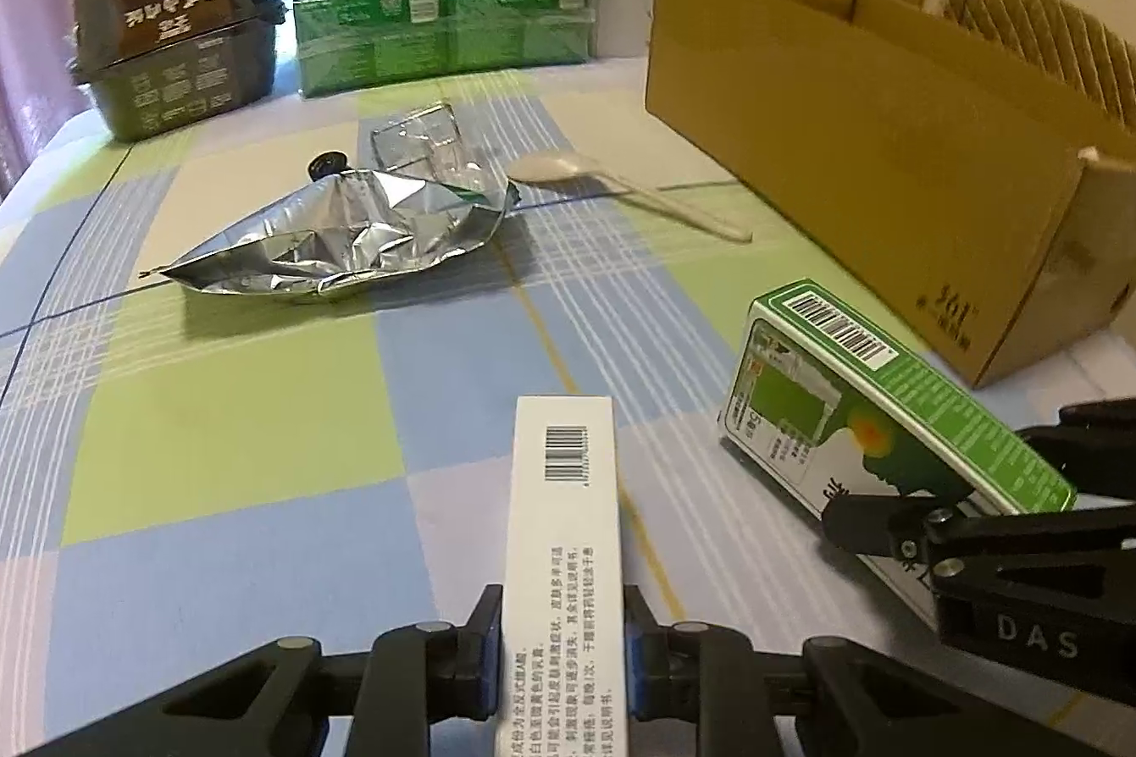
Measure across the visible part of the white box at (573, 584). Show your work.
Actual span ≈ 2.5 cm
Edges: (503, 584), (623, 584)
Span in pixels = 623 - 503 = 120 px
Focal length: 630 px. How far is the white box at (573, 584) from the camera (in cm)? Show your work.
Depth = focal length × actual span / span in pixels = 630 × 2.5 / 120 = 13.1 cm
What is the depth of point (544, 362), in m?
0.259
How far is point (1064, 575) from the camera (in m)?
0.097
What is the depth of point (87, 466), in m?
0.213
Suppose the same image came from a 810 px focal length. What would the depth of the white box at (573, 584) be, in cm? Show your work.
Depth = focal length × actual span / span in pixels = 810 × 2.5 / 120 = 16.9 cm
